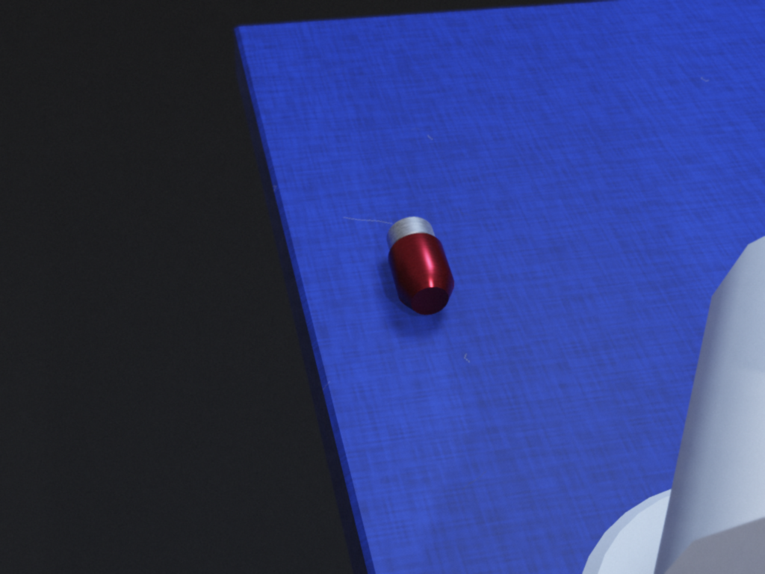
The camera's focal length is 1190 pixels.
farther from camera: pixel (x=728, y=406) or the plug at (x=419, y=266)? -> The plug at (x=419, y=266).
Find out if pixel (x=671, y=547) is farther than 50 centimetres from the camera
Return a boolean. -> False
Need the closer of pixel (x=606, y=541) and pixel (x=138, y=531) to the camera. -> Pixel (x=606, y=541).
Pixel (x=760, y=482) nearer to the lens than pixel (x=334, y=436)? Return a boolean. -> True
Looking at this photo, what's the depth of pixel (x=650, y=540)? Write numbers in words. -> Thirty-three centimetres.
Based on this photo, what's the distance between the plug at (x=419, y=266) and pixel (x=650, y=540)? Write numbers in words. -> Fourteen centimetres.
